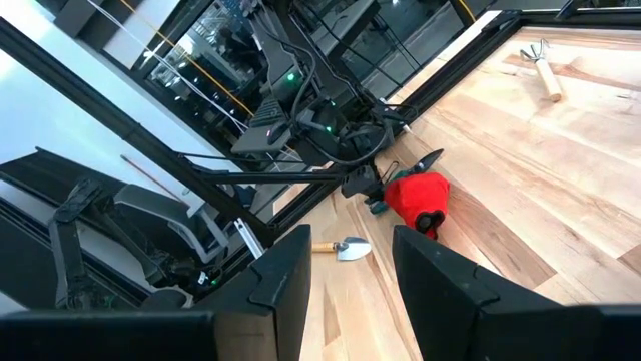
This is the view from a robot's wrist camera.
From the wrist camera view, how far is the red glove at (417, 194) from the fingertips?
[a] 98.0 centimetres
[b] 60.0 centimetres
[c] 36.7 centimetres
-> c
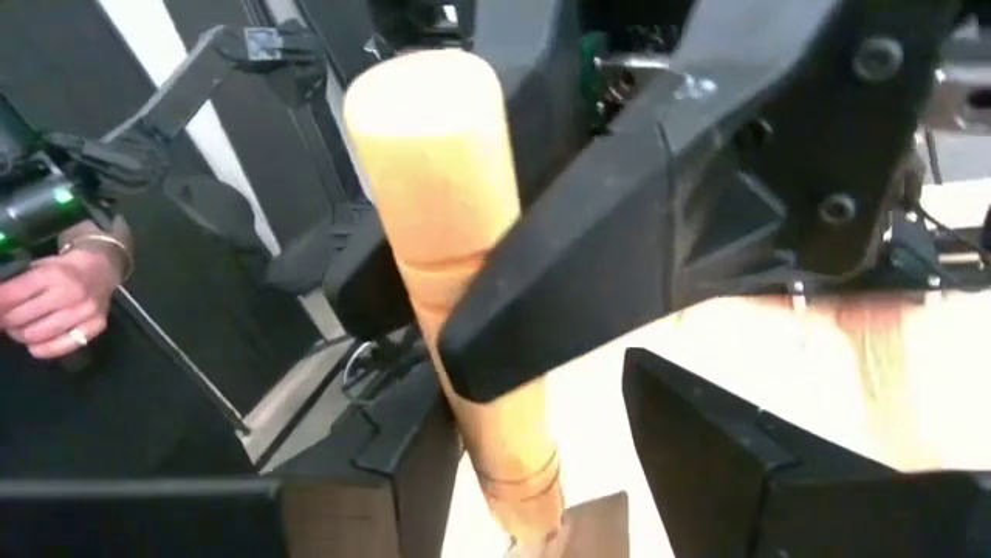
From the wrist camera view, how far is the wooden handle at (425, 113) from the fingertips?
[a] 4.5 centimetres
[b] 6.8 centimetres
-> b
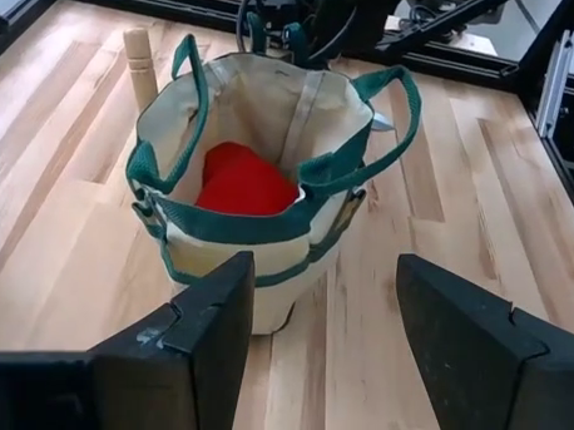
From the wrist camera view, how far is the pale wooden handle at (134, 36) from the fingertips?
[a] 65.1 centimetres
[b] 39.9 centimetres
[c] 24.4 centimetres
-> c
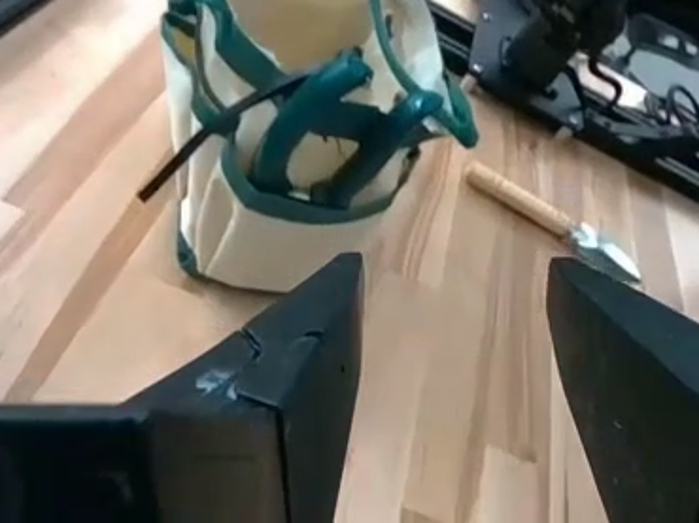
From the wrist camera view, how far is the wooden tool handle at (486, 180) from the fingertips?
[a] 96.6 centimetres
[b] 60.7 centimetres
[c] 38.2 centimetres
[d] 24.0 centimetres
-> c
